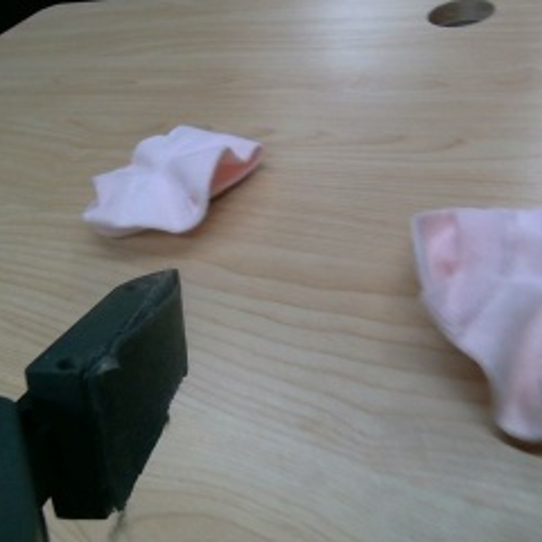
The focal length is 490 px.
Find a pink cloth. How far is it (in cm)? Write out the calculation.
Position in the image: (190, 163)
Endpoints: (103, 233), (231, 136)
Span in pixels = sqrt((231 - 103)^2 + (233 - 136)^2) = 161 px
Actual span ≈ 8.9 cm
Distance from the camera = focal length * actual span / span in pixels = 490 * 8.9 / 161 = 27.1 cm
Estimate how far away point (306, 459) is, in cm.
16.7
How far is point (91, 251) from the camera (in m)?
0.27
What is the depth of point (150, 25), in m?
0.49
